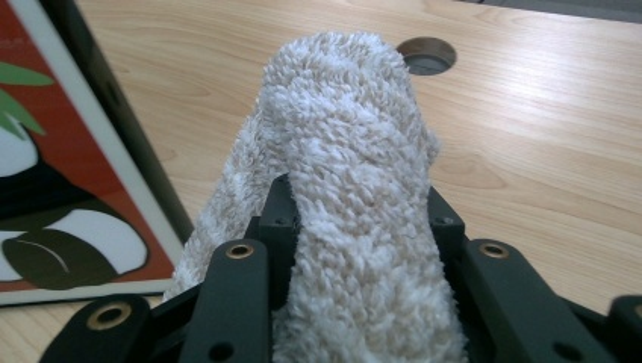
Depth comparison of the point at (512, 331) and the folded white towel at (356, 173): the farther is the folded white towel at (356, 173).
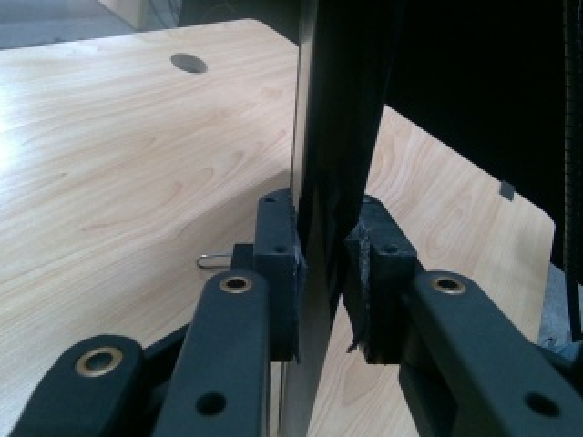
Depth comparison of the point at (245, 113) and the thin board at (328, 137): the farther is the point at (245, 113).
